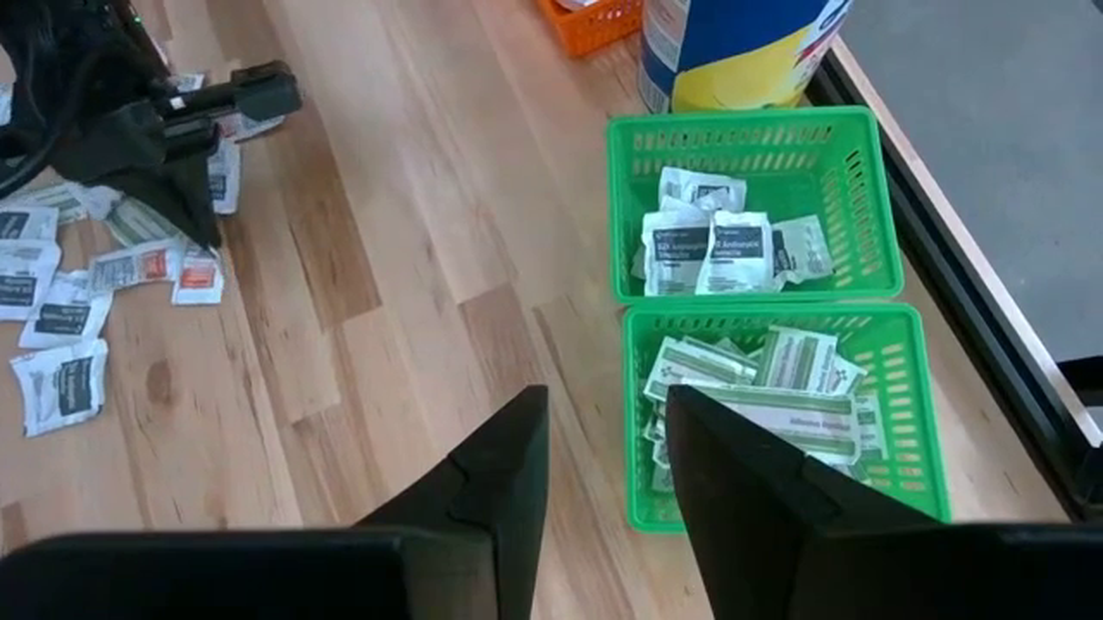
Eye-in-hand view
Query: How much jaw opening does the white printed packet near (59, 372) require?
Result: 5.4 centimeters
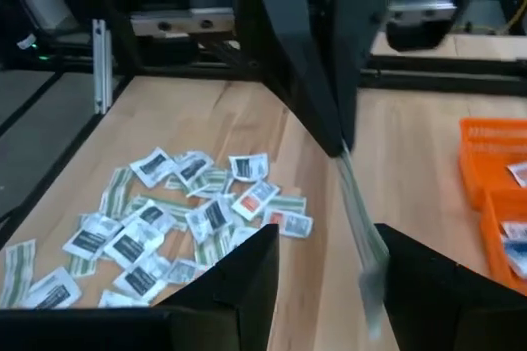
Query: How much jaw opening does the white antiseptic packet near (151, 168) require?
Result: 5.1 centimeters
